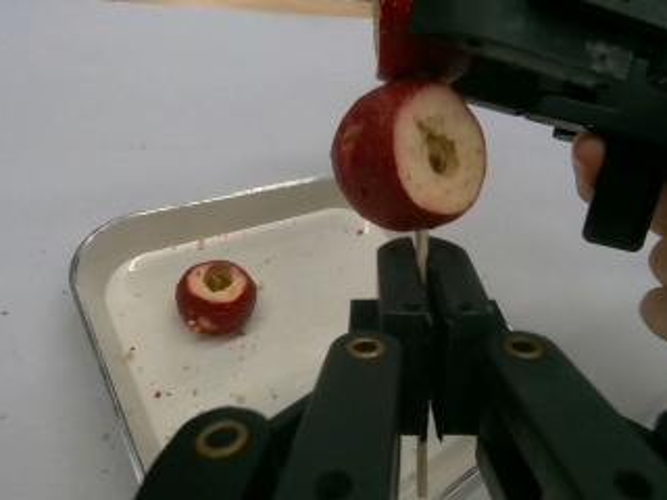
Q: Hey, which is nearer the camera, point (351, 371) or the small white tray at (86, 273)?
A: Point (351, 371).
Q: Okay, point (578, 115) versus point (215, 153): which one's closer to the camera?
A: Point (578, 115).
Q: Figure out whether point (344, 53) or point (7, 346) is nearer the camera.
A: Point (7, 346).
Q: Estimate how far the small white tray at (86, 273) lies from point (351, 371) in the physical scene.
A: 5.7 inches.
